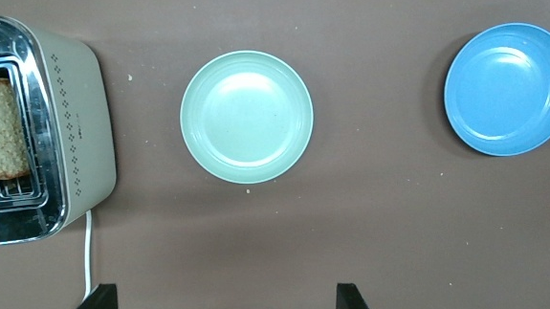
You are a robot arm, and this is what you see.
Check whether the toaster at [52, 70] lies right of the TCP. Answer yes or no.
no

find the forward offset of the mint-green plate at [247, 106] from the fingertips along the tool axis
415 mm

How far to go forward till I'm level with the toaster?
260 mm

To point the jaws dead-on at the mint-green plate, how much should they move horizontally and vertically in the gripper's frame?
right by 3 mm; up by 95 mm

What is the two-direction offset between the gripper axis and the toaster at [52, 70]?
left by 214 mm; up by 131 mm

